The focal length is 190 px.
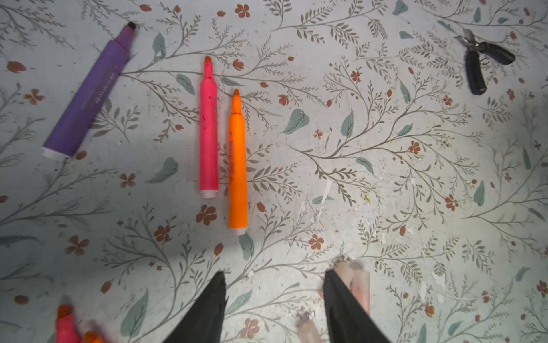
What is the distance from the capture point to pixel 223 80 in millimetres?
189

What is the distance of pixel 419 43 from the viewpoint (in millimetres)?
259

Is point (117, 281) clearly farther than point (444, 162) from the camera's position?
No

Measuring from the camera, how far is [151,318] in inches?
5.78

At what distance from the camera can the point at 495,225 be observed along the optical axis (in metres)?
0.240

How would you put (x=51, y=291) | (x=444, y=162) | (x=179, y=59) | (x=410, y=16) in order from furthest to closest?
(x=410, y=16)
(x=444, y=162)
(x=179, y=59)
(x=51, y=291)

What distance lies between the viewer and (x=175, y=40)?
0.184 meters

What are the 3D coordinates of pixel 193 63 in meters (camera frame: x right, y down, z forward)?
(-0.078, -0.097, 0.185)

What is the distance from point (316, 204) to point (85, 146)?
0.204 meters

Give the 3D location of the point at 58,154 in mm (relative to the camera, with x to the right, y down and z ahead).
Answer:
(-158, -12, 141)

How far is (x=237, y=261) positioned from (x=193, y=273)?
0.036 metres

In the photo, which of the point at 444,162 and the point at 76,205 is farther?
the point at 444,162

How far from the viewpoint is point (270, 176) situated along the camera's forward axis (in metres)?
0.185

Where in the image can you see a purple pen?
[88, 92]

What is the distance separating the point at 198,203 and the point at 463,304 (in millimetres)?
300

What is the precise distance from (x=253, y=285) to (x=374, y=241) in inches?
5.06

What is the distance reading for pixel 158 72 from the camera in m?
0.176

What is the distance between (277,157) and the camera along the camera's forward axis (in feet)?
0.622
